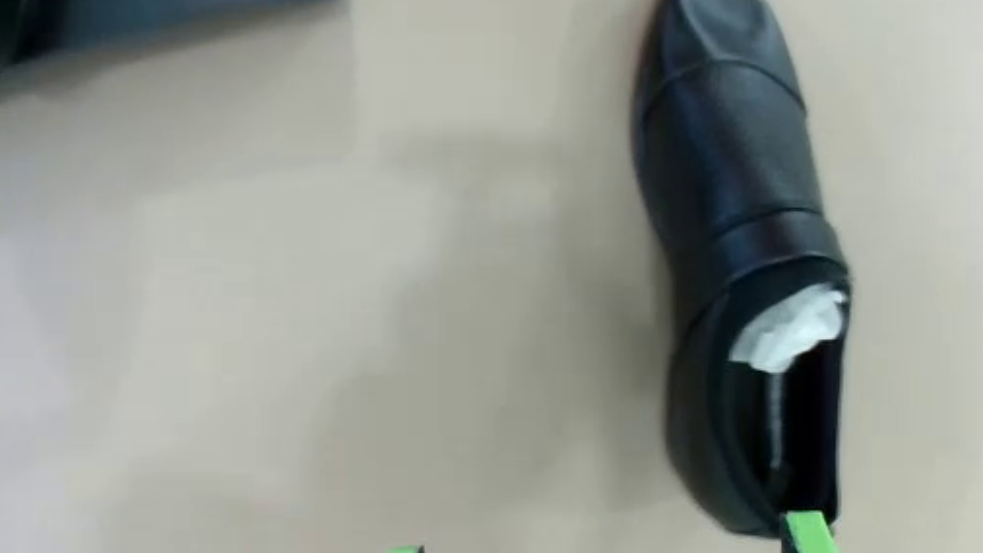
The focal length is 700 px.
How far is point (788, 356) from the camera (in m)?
0.290
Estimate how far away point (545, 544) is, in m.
0.360
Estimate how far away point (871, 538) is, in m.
0.410
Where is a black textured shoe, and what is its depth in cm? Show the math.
Position in the image: (720, 138)
Edge pixels: (666, 252), (832, 233)
Span in pixels = sqrt((832 - 666)^2 + (252 - 233)^2) = 167 px
Real span ≈ 7.2 cm
Distance from the camera = focal length * real span / span in pixels = 700 * 7.2 / 167 = 30.2 cm
